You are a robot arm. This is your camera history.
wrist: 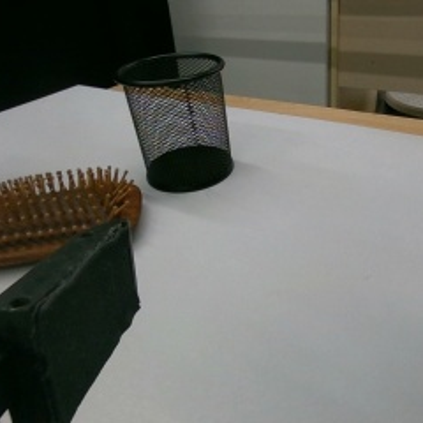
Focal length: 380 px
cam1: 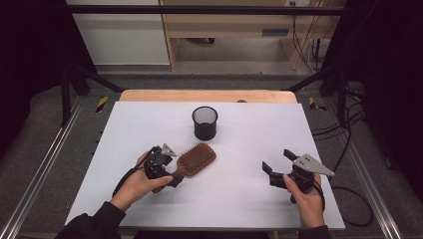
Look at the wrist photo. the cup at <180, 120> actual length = 0.126 m
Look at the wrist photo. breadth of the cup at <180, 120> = 0.075 m
